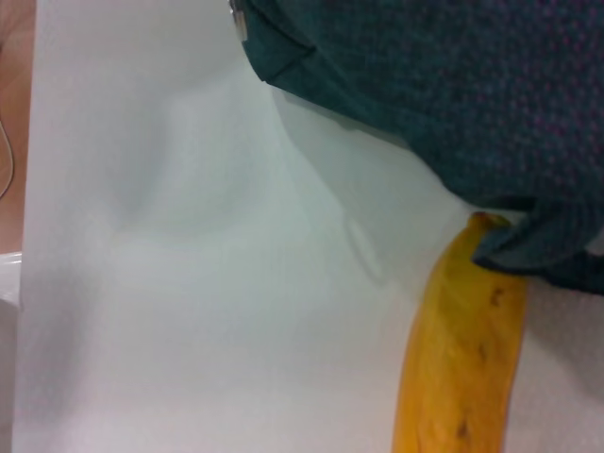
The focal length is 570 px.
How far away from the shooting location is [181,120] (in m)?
0.264

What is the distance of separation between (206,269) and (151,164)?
56mm

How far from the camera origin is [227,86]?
267 millimetres

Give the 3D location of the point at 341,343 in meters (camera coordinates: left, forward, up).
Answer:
(-0.013, 0.232, -0.047)

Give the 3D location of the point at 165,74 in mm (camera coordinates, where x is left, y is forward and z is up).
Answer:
(67, 271, 73)

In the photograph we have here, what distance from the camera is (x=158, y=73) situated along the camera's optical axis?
10.68 inches

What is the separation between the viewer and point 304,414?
0.226m

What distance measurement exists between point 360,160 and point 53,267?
14.2 centimetres

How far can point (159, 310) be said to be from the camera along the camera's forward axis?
24.1 centimetres

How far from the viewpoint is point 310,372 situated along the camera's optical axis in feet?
0.753

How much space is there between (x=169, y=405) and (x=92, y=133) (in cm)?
12.8

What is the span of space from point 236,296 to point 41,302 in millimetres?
84

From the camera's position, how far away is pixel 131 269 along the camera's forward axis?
247 mm

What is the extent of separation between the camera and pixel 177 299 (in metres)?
0.242

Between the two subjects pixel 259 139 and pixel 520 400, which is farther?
pixel 259 139

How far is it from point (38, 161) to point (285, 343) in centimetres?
14.2

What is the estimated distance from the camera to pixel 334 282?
0.238 meters

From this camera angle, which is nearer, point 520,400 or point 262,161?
point 520,400

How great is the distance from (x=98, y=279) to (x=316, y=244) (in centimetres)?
9.5

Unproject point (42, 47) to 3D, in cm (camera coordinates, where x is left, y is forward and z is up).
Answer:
(12.9, 28.1, 8.8)

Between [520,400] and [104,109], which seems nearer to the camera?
[520,400]
